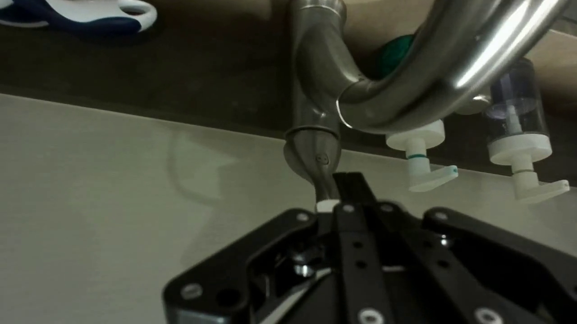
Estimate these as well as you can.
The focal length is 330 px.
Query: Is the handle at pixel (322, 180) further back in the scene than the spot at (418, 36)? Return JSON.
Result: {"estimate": true}
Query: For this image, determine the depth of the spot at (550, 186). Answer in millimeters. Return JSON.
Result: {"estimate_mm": 327}
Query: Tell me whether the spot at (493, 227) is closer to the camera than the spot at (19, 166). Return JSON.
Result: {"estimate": true}
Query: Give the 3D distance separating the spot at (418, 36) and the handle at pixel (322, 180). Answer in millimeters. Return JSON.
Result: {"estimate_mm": 145}
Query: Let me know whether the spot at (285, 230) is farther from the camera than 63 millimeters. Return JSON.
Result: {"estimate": true}
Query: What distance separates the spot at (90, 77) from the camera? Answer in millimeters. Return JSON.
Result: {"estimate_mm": 333}
